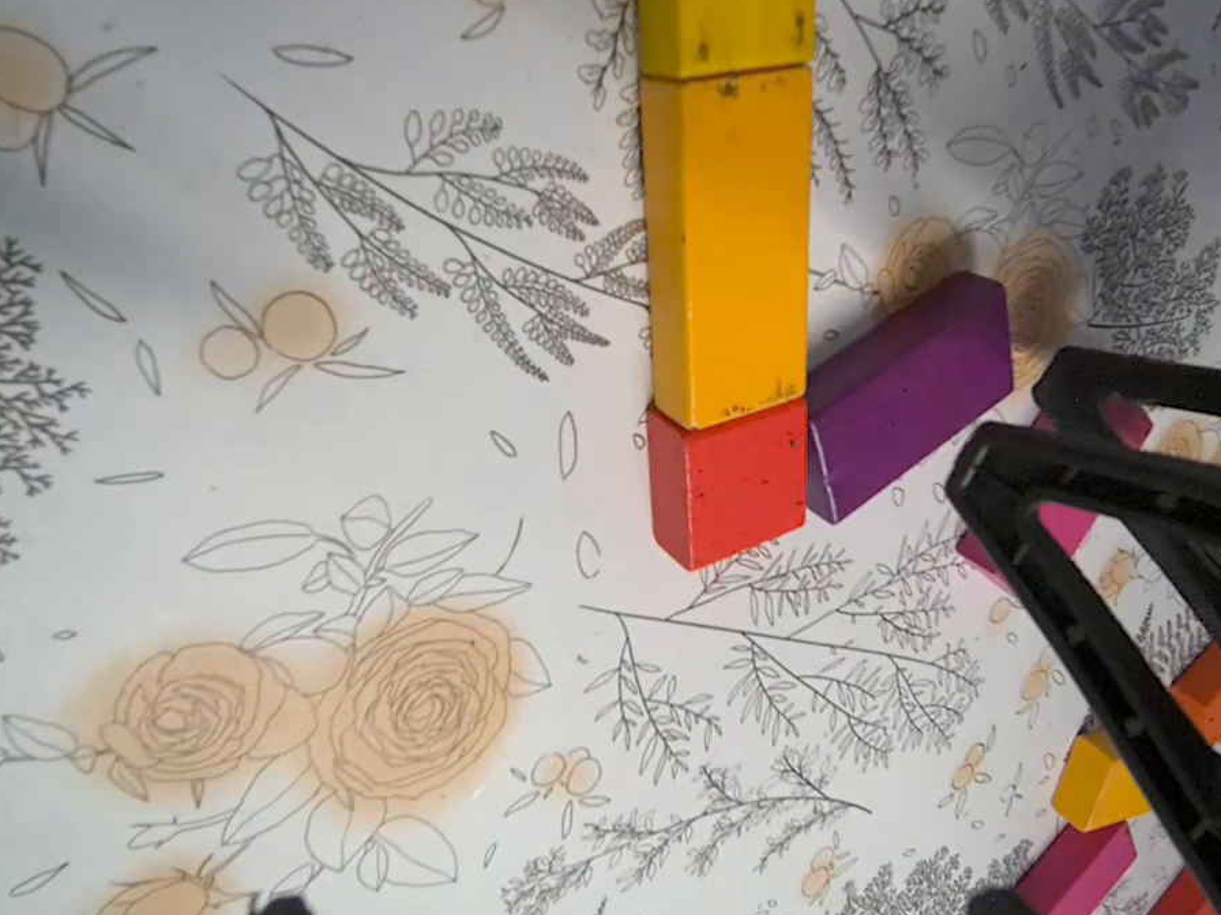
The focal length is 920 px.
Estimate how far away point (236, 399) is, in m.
0.146
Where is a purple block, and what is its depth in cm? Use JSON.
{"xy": [920, 376], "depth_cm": 20.5}
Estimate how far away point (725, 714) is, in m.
0.230
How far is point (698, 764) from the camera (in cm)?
23.1
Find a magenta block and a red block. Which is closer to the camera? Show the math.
Magenta block: at (1084, 865), depth ≈ 34.0 cm
Red block: at (729, 473), depth ≈ 18.4 cm
Comparison: 18.4 < 34.0
Closer: red block
